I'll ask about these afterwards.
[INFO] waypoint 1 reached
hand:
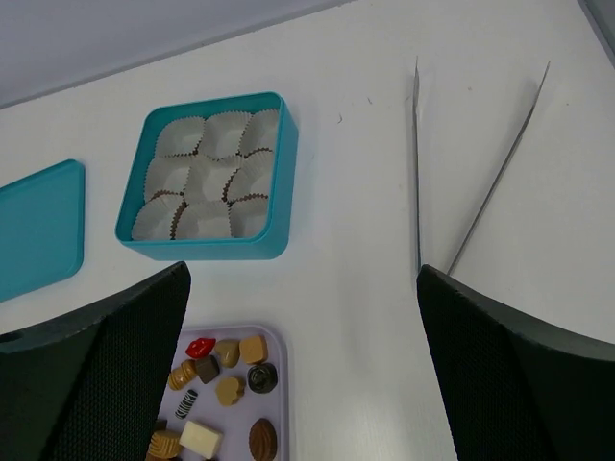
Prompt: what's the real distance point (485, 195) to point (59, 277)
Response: 0.514 m.

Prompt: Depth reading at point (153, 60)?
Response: 0.602 m.

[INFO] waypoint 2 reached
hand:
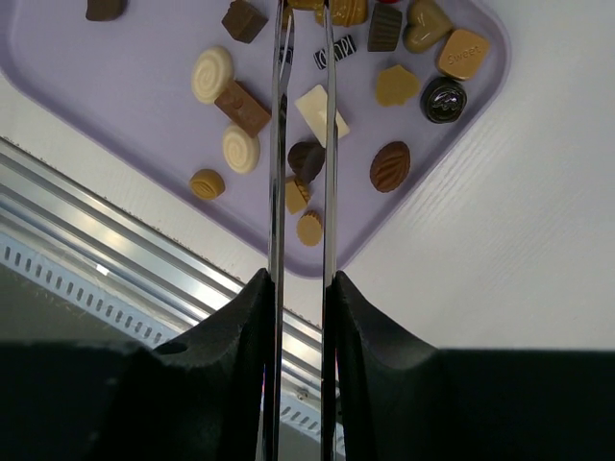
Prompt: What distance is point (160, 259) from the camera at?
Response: 0.338 m.

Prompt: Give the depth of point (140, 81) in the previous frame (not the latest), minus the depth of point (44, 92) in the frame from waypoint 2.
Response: 0.305 m.

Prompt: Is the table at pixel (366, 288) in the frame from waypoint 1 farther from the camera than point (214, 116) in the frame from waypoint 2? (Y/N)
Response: Y.

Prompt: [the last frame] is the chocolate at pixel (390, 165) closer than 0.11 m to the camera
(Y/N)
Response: N.

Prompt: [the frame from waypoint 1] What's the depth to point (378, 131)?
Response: 0.437 m.

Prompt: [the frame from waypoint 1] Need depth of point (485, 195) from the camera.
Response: 0.376 m.

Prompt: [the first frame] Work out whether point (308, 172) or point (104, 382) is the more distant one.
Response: Point (308, 172).

